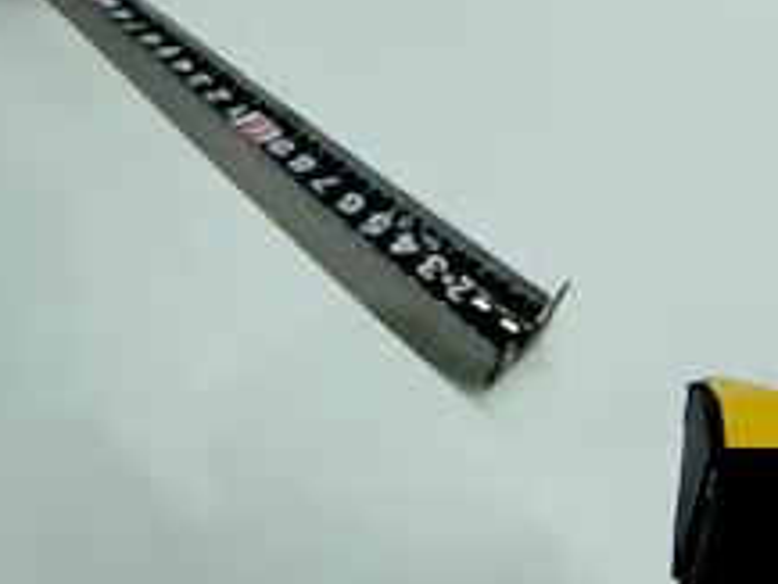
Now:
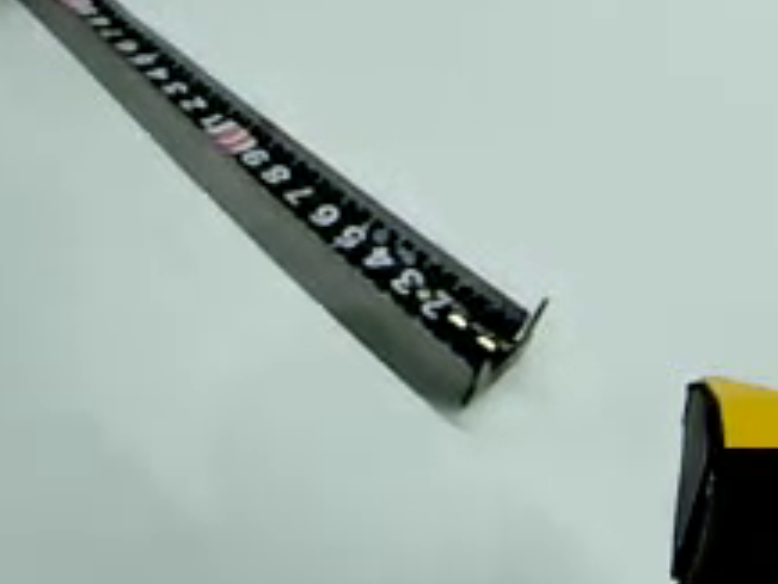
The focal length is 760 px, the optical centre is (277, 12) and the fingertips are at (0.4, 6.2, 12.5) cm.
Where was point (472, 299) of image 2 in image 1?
[495, 283]
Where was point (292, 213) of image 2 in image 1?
[318, 200]
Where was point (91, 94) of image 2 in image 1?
[113, 86]
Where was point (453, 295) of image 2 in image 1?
[476, 280]
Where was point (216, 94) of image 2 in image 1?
[241, 86]
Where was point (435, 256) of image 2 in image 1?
[459, 242]
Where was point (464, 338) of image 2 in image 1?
[488, 321]
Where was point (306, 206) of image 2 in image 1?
[332, 194]
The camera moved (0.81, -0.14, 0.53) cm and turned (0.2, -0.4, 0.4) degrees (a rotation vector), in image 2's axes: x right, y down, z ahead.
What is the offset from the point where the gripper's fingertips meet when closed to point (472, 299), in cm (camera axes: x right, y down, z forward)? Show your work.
Match in image 1: (495, 283)
Lens distortion: noticeable, but triangulation still works here
Corrected for the turn = (495, 283) rotated by (-0.2, 0.4, -0.4) degrees = (503, 285)
Disparity in x = 503 - 472 = 31 px
Pixels from centre = 503 - 277 = 226 px
Depth = (focal length · move right - pixels from centre · move ahead) / disparity = (760 · 0.81 - 226 · 0.53) / 31 = (615.6 - 119.78) / 31 = 495.82 / 31 = 16.0 cm
Right of the camera ≈ 4.4 cm
Down from the camera ≈ 6.5 cm
From the fingertips = (right, down, depth) - fingertips = (4.4, 6.5, 16.0) - (0.4, 6.2, 12.5) = (4.0, 0.3, 3.5) cm
If I closed now, would that point be between the fingertips? no
